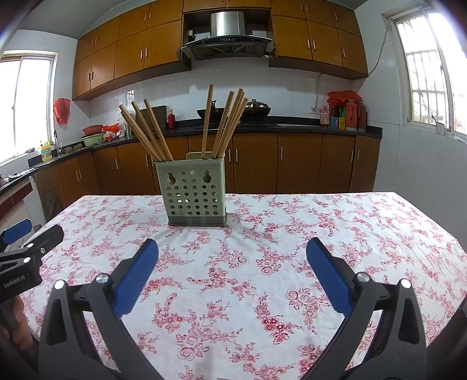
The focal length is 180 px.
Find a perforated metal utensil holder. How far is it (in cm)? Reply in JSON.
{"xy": [192, 184], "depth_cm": 32.9}
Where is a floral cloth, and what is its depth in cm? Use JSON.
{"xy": [232, 301], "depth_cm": 19.9}
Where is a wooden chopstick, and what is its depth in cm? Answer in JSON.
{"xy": [171, 158], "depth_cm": 30.9}
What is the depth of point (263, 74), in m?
1.670
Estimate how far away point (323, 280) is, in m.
0.085
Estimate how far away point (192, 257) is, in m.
0.278
